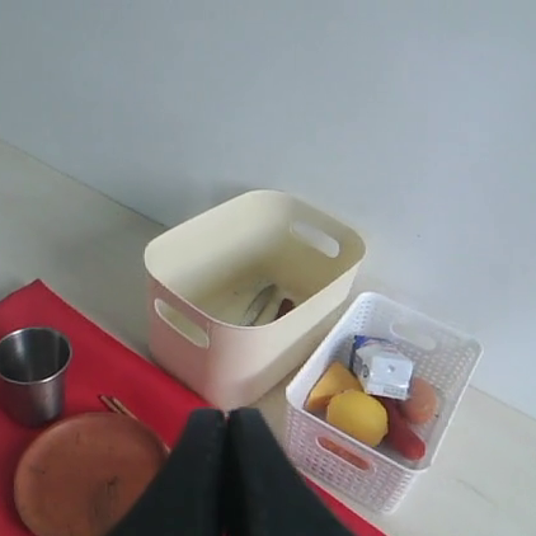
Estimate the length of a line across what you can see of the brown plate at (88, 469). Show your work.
True size ≈ 14.3 cm
Opposite edges: (30, 530), (132, 420)
Size in the image = √((132 − 30)² + (530 − 420)²) = 150 px
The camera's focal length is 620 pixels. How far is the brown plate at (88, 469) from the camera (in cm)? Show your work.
Distance from the camera = focal length × true size ÷ size in the image = 620 × 14.3 ÷ 150 = 59.1 cm
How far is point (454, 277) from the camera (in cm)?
71.2
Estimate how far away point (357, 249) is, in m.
0.740
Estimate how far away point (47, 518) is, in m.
0.576
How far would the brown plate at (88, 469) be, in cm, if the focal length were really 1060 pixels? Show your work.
Distance from the camera = focal length × true size ÷ size in the image = 1060 × 14.3 ÷ 150 = 101.1 cm
